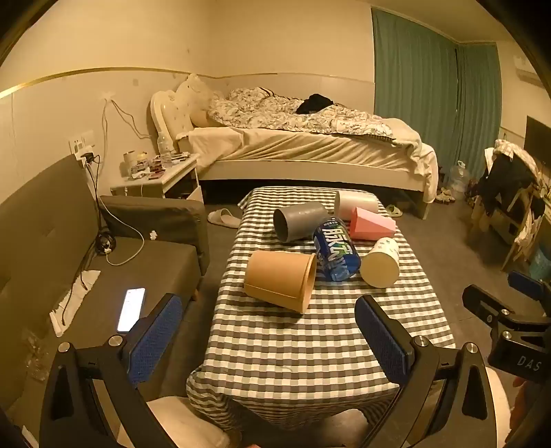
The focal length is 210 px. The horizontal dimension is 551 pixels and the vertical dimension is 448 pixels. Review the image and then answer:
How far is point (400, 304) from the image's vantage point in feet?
0.974

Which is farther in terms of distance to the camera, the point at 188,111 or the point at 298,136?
the point at 188,111

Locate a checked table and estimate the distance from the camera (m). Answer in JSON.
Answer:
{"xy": [310, 345], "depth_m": 0.259}

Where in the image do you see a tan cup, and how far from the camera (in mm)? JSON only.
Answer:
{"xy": [280, 279], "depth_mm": 273}

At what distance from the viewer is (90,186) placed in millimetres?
735

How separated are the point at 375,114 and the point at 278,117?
1.824m

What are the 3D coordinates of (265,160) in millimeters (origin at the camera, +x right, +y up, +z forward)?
(-13, 505, 1343)

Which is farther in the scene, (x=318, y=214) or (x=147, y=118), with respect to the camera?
(x=147, y=118)

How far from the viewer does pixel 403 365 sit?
5.7 cm

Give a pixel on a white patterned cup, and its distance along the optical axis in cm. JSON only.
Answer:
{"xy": [380, 262], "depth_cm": 31.2}

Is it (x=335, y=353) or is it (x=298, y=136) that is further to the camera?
(x=298, y=136)

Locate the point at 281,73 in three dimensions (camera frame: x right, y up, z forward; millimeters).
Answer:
(176, 2058, 2108)

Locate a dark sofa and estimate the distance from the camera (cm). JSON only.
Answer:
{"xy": [103, 276], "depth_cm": 61.2}

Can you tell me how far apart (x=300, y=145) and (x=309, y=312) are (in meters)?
1.212

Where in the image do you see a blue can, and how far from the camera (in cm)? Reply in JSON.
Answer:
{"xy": [335, 250], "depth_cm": 32.2}

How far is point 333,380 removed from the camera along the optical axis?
213mm

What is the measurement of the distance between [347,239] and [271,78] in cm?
272.2

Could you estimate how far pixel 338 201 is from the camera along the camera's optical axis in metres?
0.472

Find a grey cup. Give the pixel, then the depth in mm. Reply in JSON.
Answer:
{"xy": [298, 221], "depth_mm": 406}

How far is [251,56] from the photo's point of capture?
1.979 metres

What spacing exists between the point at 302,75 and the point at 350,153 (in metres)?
1.698

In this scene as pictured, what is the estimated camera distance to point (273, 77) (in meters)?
2.143

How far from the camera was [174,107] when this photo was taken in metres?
1.281
